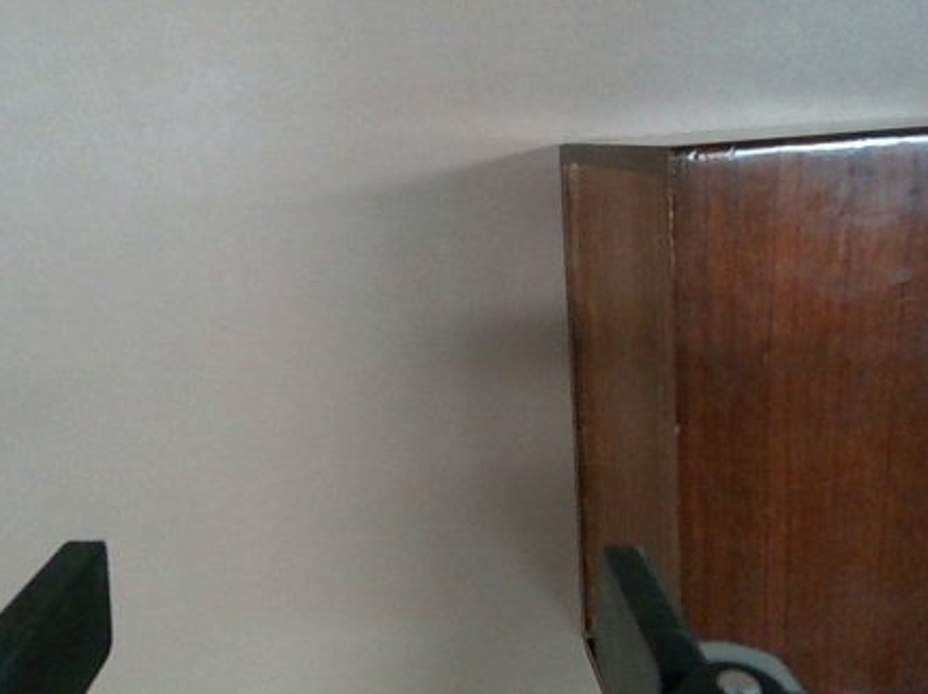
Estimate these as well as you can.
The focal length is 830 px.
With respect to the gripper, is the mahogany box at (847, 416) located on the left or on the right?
right
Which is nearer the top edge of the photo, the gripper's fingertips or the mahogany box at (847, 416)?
the mahogany box at (847, 416)
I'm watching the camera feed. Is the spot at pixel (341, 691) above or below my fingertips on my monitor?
below
